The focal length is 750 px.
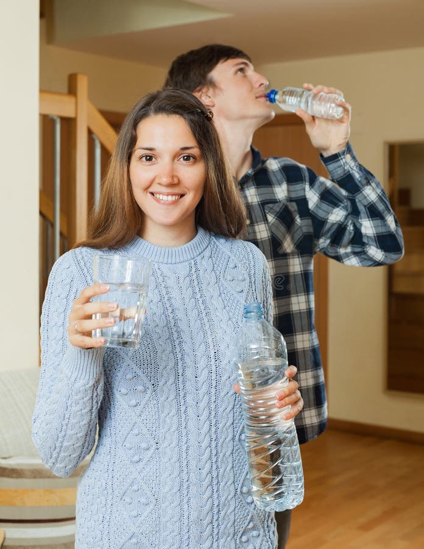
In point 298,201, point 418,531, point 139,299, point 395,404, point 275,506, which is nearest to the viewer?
point 139,299

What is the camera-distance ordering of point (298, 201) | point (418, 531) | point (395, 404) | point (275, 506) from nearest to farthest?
point (275, 506), point (298, 201), point (418, 531), point (395, 404)

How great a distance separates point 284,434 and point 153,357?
0.31m

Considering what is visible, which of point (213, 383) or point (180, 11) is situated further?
point (180, 11)

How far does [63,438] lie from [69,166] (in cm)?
218

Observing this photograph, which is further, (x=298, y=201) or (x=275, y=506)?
(x=298, y=201)

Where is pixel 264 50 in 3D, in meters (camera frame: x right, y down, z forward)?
(0.37, -1.59, 5.29)

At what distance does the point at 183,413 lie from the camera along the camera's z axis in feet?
4.17

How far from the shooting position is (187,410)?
4.18 feet

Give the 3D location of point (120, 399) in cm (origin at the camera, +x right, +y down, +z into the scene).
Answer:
(-15, 21, 125)

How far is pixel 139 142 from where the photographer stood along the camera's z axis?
4.39 feet

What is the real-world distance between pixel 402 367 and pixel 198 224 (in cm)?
420

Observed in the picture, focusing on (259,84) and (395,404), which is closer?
(259,84)

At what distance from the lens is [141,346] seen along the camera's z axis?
1291 mm

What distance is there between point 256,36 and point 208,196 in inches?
143

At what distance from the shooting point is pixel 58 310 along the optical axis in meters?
1.24

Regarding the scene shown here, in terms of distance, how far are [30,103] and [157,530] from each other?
6.41ft

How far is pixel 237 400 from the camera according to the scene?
51.5 inches

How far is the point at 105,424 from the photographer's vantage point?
1.26 m

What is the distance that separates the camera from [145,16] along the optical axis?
4660 millimetres

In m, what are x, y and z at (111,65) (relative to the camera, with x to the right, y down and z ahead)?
(-0.76, -1.57, 5.60)

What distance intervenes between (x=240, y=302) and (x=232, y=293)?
0.08 ft

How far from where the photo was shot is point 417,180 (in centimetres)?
534
